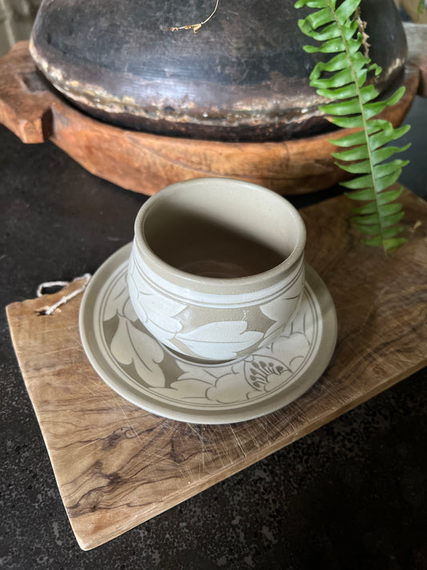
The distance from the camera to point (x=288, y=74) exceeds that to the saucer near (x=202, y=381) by 9cm.
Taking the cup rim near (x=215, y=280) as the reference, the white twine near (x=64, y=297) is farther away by 11cm.
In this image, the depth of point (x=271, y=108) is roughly 49cm.
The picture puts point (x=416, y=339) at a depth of 44cm.
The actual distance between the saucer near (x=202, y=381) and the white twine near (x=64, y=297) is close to 12cm.
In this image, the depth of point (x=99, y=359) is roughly 39cm.
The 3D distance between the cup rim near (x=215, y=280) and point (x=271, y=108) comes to 19cm.
